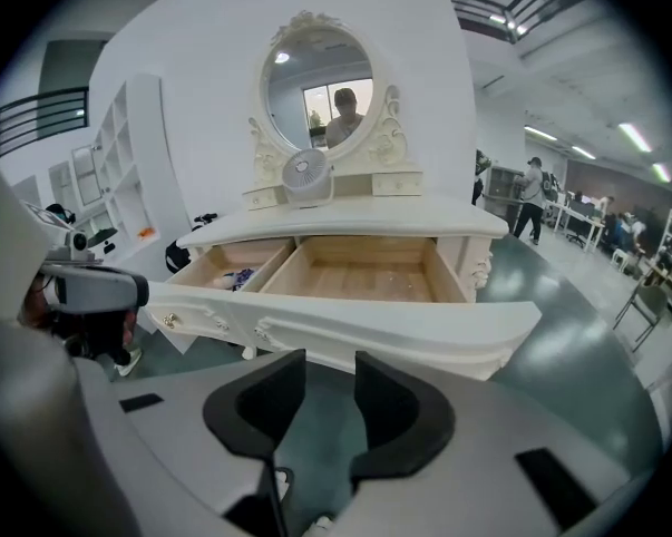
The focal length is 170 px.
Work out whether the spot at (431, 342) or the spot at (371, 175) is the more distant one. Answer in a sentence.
The spot at (371, 175) is more distant.
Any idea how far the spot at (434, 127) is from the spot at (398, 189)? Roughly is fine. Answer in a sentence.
It comes to 32 cm.
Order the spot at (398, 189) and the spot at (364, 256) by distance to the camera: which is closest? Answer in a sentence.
Pretty sure it's the spot at (364, 256).
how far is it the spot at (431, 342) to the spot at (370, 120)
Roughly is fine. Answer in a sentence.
I get 73 cm.
